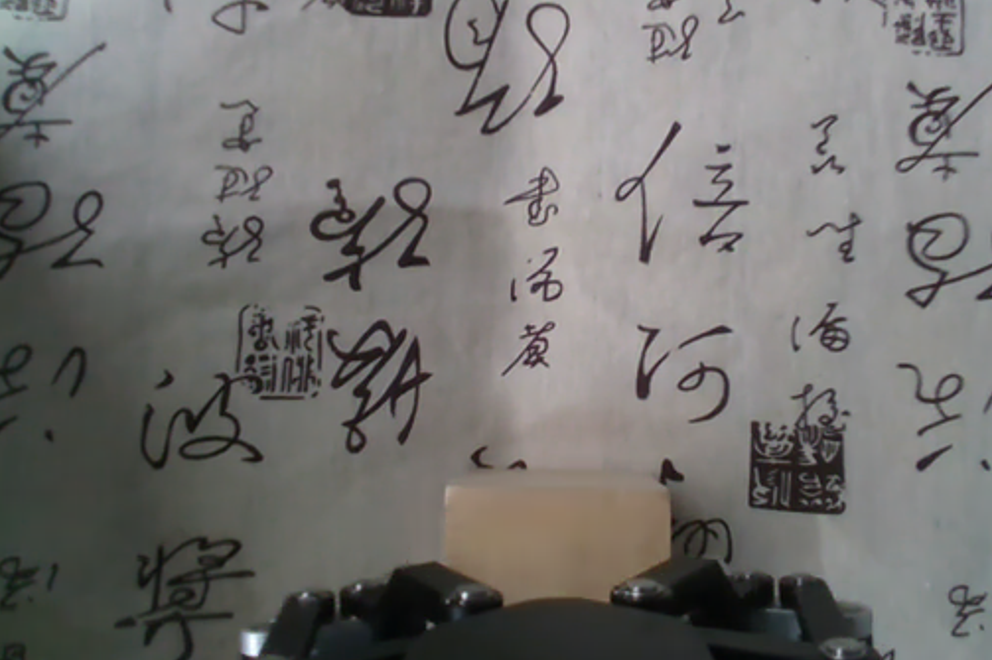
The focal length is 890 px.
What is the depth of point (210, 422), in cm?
28.8
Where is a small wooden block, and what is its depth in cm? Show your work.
Position in the image: (555, 534)
Endpoints: (444, 537), (669, 537)
Size in the image = 669 − 444 = 225 px
True size ≈ 5.9 cm
Distance from the camera = focal length × true size ÷ size in the image = 890 × 5.9 ÷ 225 = 23.3 cm
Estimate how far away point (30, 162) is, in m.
0.295
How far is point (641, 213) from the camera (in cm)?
29.7
